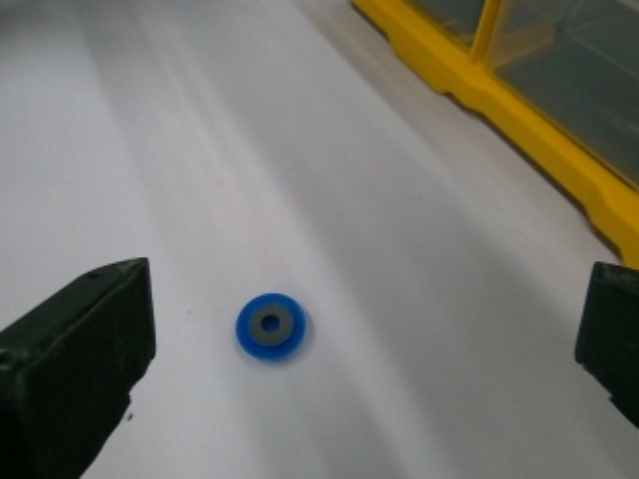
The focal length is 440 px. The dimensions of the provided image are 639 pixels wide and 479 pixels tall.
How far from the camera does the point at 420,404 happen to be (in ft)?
0.55

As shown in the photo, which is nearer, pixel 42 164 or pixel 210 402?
pixel 210 402

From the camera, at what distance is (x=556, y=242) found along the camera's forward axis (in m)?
0.20

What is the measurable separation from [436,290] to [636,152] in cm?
10.3

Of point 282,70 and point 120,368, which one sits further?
point 282,70

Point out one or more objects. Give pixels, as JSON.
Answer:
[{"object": "small blue ring", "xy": [272, 326]}]

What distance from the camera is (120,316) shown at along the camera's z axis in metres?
0.08

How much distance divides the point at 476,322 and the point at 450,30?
0.17m

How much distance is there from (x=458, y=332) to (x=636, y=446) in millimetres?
72

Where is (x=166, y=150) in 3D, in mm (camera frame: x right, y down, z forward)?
(-86, -50, 245)

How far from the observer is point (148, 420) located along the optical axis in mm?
168

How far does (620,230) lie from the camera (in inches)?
7.44

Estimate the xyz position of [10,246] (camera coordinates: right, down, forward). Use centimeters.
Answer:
(-15.2, 0.3, 21.3)

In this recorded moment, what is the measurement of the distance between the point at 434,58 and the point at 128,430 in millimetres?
243

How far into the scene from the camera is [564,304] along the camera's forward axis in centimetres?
18.7

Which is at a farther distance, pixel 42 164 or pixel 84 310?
pixel 42 164

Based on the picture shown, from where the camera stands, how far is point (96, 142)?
250 mm

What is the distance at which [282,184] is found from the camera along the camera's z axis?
22.9cm
